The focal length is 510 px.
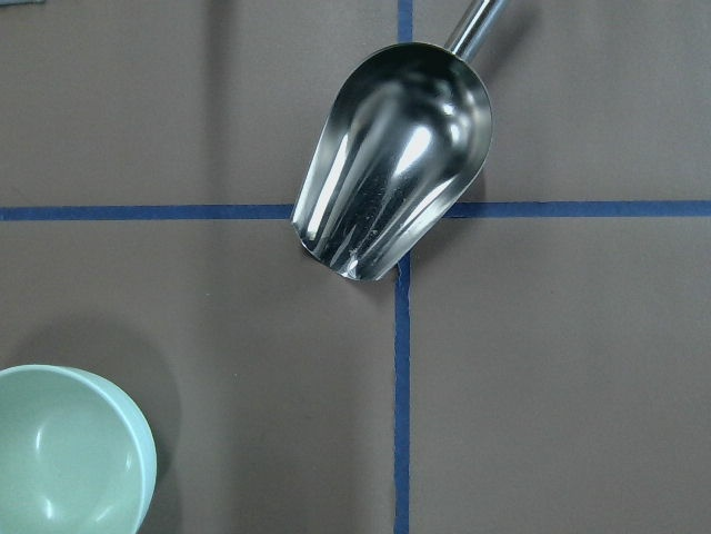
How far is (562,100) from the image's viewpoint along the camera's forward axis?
0.335 metres

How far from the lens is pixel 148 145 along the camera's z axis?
1.190ft

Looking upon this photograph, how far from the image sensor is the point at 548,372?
33.1 cm

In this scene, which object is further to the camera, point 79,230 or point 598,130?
point 79,230

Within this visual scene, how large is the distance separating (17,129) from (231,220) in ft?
0.577

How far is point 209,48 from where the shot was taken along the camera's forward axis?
14.21 inches

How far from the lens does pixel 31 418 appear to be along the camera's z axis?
1.162ft

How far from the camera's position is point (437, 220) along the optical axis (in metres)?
0.313

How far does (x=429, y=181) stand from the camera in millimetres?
319

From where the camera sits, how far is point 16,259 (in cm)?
37.0

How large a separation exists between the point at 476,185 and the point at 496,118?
46mm

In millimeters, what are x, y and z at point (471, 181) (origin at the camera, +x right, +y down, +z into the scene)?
(68, -50, 306)

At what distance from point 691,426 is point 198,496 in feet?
1.070

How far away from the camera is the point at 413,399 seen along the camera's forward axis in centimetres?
33.9

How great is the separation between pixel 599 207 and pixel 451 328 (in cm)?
12.3

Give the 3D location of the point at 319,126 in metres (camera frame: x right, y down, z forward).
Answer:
(-0.026, -0.095, 0.351)

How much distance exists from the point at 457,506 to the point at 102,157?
34.1cm

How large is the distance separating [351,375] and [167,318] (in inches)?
5.29

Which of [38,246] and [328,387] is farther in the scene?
[38,246]

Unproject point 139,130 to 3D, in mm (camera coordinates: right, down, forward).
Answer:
(-154, -95, 364)
